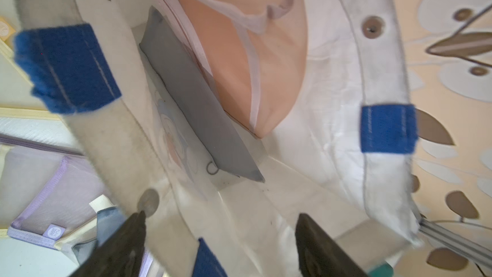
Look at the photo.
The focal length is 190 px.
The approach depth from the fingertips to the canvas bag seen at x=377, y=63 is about 9.2 cm.
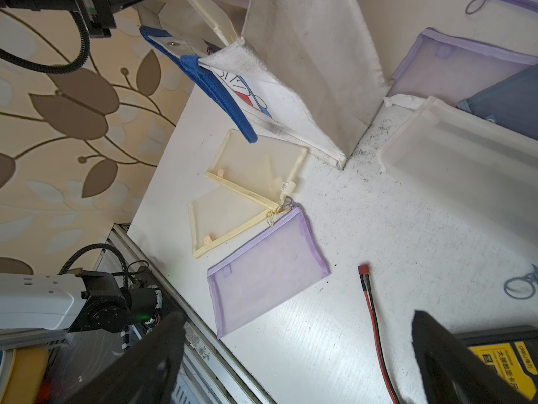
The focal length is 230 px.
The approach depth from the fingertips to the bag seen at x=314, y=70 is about 22.7 cm.
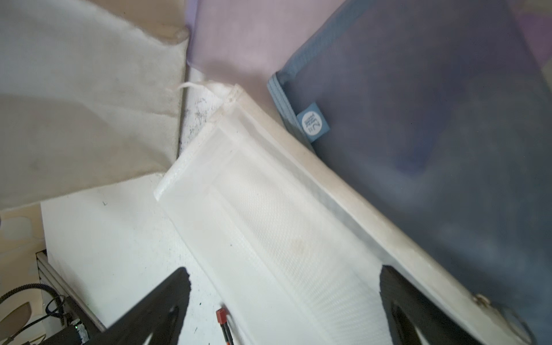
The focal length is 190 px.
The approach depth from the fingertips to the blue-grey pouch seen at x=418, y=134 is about 5.2 cm.
